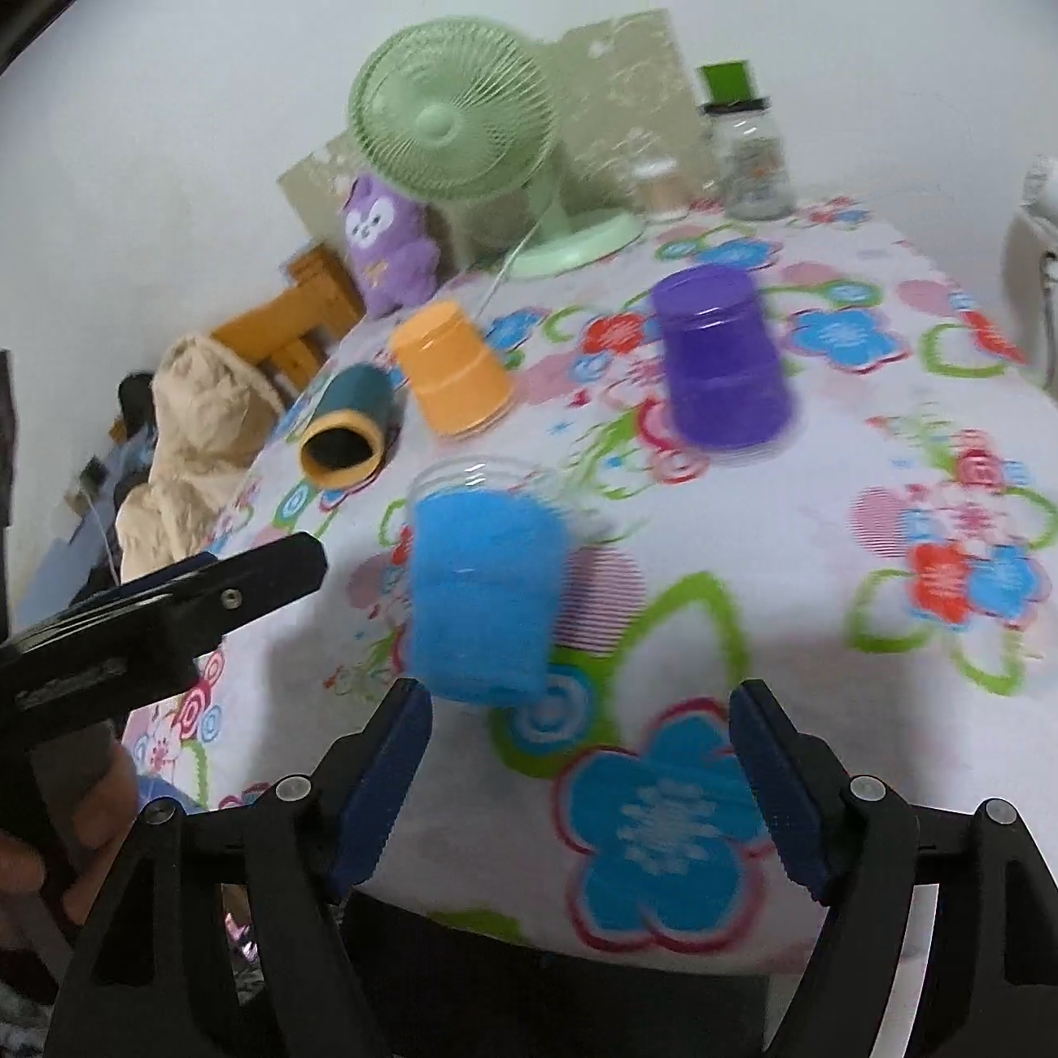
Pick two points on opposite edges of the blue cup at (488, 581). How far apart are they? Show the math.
Real size ≈ 6.1 cm
Opposite edges: (408, 581), (568, 582)
Size in the image = √((568 - 408)² + (582 - 581)²) = 160 px
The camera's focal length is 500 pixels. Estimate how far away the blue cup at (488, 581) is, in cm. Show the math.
Depth = focal length × real size / size in the image = 500 × 6.1 / 160 = 19.1 cm
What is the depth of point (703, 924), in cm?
12.5
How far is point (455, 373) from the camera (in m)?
0.29
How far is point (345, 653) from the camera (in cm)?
25.1
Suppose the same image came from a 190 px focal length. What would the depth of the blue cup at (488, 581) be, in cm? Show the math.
Depth = focal length × real size / size in the image = 190 × 6.1 / 160 = 7.2 cm
